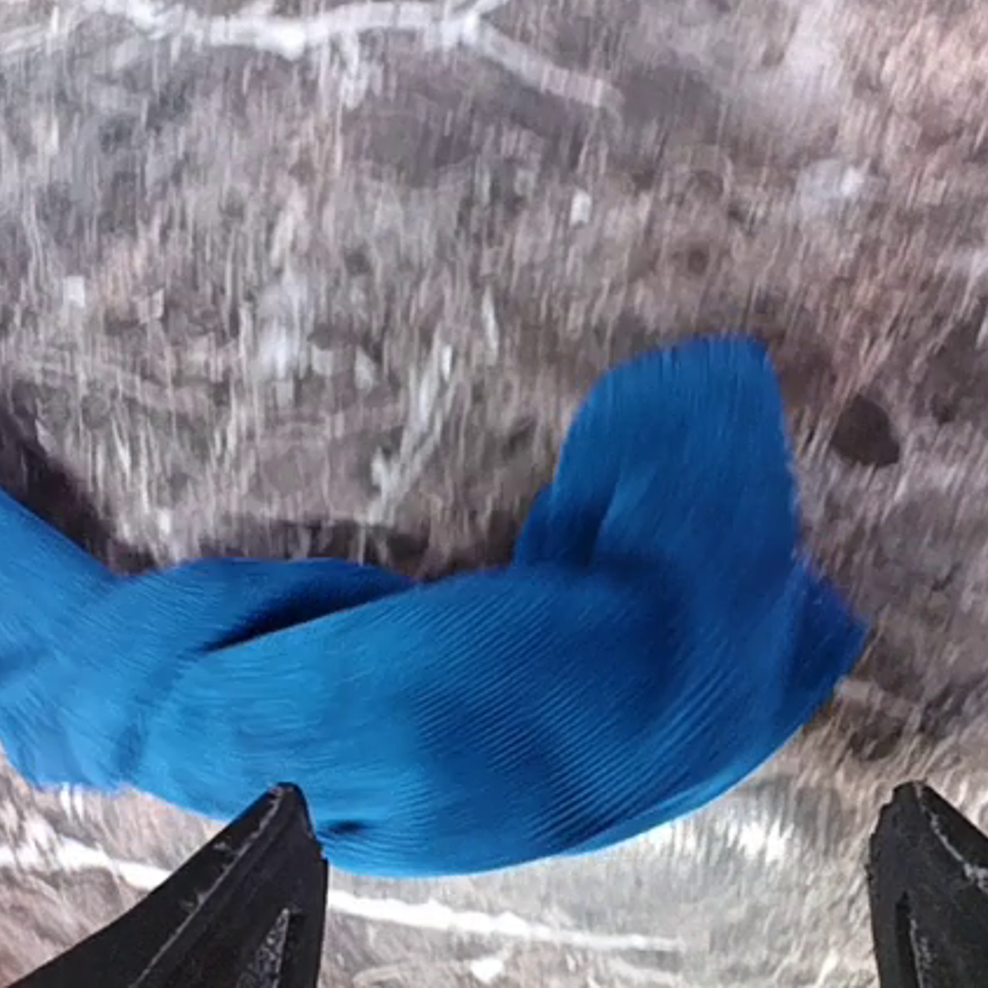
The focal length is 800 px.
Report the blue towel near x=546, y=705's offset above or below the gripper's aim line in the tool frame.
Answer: 0.9 inches down.
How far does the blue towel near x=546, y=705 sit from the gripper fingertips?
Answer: 2.1 inches.
